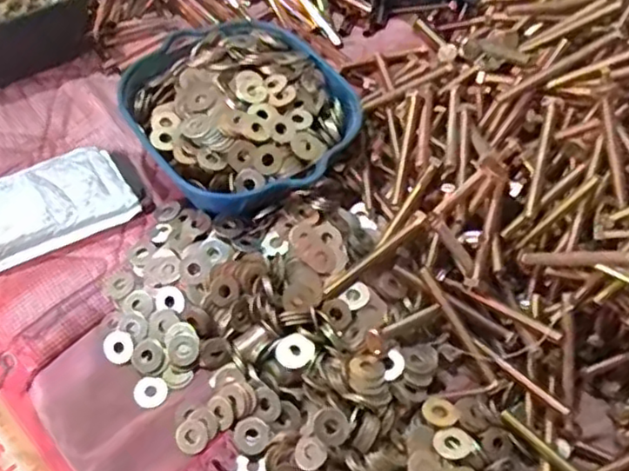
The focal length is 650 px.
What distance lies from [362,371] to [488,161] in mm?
190

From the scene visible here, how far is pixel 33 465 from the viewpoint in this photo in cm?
85.7

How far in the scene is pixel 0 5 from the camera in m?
0.605

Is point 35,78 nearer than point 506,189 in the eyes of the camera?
No

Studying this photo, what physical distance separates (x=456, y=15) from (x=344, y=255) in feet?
1.236

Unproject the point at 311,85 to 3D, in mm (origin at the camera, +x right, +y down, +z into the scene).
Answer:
(-3, -132, 584)

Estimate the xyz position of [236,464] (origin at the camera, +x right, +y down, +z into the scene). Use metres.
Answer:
(-0.056, 0.163, 0.455)

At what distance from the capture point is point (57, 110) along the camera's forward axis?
2.022 ft

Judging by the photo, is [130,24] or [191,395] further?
[130,24]

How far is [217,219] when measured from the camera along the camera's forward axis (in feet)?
1.779

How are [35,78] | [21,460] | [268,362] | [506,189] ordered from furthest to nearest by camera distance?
[21,460]
[35,78]
[506,189]
[268,362]

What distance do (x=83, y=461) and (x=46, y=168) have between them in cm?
26.3

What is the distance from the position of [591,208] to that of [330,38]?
13.65 inches

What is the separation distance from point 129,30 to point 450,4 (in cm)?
35.5

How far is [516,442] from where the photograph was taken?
0.484 meters

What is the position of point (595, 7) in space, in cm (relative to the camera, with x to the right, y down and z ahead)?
(22.9, -18.8, 57.8)

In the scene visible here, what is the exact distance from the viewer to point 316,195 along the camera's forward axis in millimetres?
576

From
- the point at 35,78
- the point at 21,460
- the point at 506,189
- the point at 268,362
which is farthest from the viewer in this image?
the point at 21,460

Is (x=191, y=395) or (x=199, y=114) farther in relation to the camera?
(x=199, y=114)

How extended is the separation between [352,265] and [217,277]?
10.7cm

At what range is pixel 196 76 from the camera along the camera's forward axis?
0.578m

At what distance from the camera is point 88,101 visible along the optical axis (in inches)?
24.76

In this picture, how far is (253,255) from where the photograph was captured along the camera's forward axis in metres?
0.518
